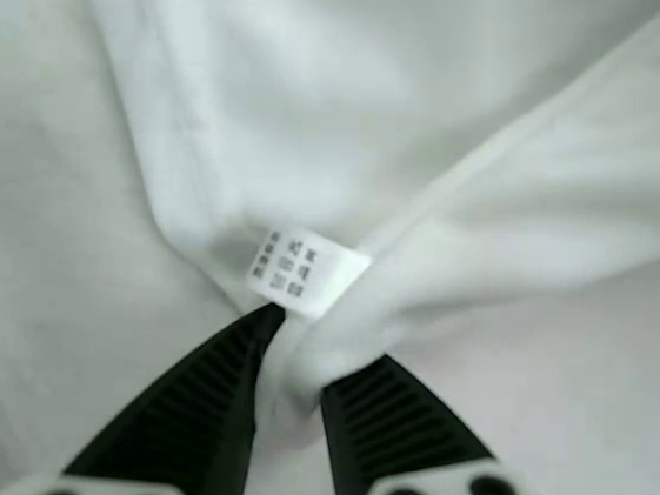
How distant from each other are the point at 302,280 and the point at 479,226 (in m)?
0.041

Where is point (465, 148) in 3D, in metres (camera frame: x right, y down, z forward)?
(0.030, -0.022, 0.120)

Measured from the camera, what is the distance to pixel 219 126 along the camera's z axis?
12.5 cm

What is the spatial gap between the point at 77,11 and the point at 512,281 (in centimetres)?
12.2

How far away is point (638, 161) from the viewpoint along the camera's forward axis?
115mm

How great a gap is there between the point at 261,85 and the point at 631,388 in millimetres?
110

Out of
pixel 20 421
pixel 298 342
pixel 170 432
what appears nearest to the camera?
pixel 170 432

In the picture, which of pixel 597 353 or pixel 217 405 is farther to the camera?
pixel 597 353

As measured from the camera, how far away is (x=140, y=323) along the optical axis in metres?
0.137

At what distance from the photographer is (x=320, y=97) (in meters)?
0.124

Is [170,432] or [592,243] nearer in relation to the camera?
[170,432]

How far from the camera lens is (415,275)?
0.118 m

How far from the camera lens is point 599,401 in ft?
0.409

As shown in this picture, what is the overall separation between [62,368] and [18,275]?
2.7 cm

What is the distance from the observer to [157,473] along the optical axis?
0.265ft

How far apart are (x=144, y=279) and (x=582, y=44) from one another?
0.117m

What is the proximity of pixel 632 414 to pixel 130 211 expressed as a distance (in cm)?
13.0

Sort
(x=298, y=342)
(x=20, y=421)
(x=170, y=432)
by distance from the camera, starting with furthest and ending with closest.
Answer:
(x=20, y=421), (x=298, y=342), (x=170, y=432)

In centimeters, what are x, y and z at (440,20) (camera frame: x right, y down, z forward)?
(2.5, -5.0, 11.9)

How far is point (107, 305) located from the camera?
0.138 meters

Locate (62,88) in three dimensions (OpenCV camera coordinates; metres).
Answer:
(-0.067, -0.040, 0.133)

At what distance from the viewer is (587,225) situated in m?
0.117
